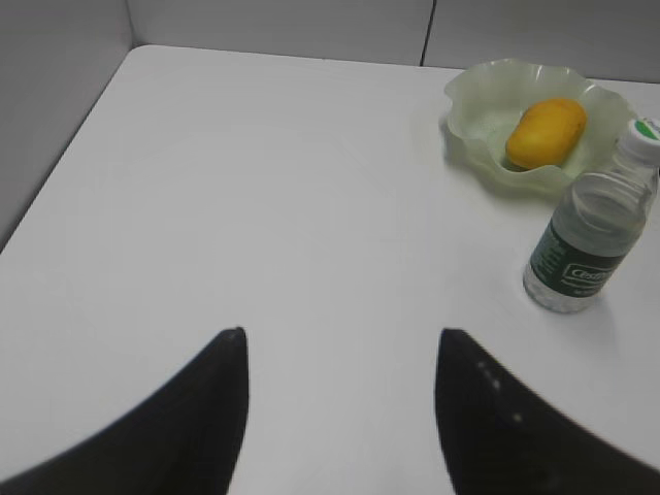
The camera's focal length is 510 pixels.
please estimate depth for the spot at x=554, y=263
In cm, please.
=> ~40.0 cm
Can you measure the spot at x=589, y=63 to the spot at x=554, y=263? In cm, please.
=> ~43.3 cm
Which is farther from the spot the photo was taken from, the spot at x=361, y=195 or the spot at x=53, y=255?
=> the spot at x=361, y=195
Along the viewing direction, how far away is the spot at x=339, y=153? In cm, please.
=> ~56.3 cm
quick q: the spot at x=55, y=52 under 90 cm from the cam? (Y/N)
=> Y
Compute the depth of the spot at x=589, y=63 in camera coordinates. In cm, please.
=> ~70.1 cm
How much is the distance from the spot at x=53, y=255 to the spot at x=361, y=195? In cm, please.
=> ~28.8 cm
